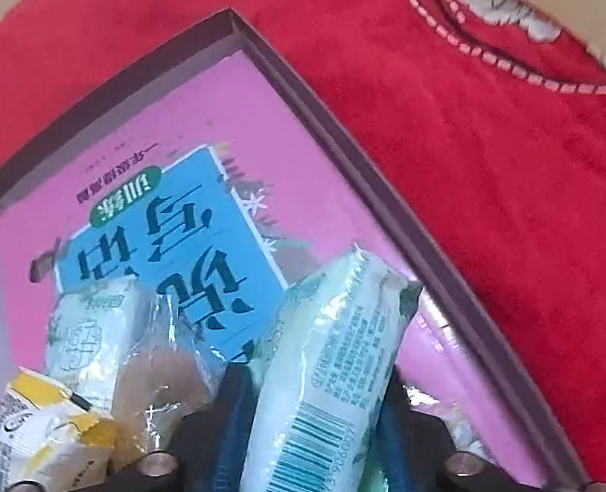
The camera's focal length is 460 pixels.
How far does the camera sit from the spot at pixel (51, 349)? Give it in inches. 7.1 in from the camera.
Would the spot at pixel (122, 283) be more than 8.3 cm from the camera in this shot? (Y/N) Y
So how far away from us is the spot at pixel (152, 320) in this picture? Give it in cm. Somewhere near 19.3 cm.
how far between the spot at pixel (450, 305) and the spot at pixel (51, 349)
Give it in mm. My estimate is 170 mm.
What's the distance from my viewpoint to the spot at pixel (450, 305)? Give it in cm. The spot at pixel (450, 305) sits about 16.5 cm away.
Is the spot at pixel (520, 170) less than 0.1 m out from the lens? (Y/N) N
